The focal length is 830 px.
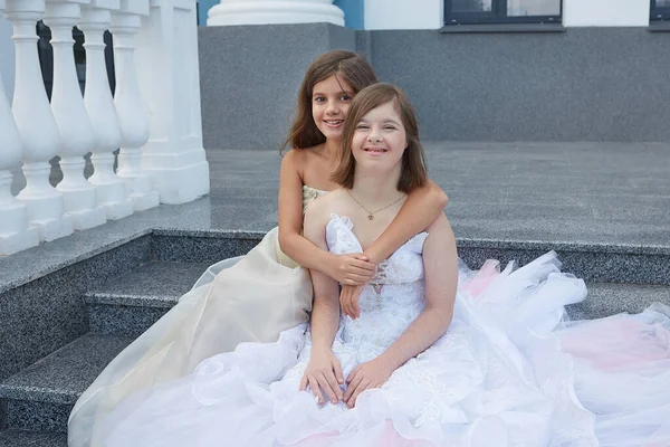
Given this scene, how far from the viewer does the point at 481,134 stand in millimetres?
7824

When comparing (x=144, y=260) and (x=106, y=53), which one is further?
(x=106, y=53)

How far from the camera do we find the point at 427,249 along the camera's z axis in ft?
7.52

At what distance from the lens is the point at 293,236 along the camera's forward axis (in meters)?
2.45

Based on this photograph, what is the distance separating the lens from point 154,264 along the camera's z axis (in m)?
3.51

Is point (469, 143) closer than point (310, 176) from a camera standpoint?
No

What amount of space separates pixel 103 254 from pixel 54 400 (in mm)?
711

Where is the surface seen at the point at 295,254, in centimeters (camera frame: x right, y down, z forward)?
(-12, 9, 240)

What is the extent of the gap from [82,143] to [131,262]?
54 cm

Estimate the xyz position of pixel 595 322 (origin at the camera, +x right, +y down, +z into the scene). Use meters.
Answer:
(0.86, 0.33, 2.73)

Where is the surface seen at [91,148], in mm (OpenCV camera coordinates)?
(-1052, -325, 3557)

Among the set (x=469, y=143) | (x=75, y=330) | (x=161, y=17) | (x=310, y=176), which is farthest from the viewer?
(x=469, y=143)

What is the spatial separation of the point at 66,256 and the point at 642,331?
202 centimetres

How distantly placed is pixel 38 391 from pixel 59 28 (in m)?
1.49

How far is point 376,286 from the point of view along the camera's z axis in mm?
2326

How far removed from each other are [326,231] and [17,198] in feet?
4.99

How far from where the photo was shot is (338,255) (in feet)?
7.47

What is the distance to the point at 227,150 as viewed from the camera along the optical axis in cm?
721

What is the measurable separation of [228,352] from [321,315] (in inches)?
11.2

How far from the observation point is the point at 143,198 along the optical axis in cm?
399

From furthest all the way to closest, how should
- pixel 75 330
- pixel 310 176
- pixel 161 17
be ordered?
1. pixel 161 17
2. pixel 75 330
3. pixel 310 176

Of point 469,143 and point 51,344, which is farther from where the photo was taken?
point 469,143

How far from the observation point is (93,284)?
3154 millimetres
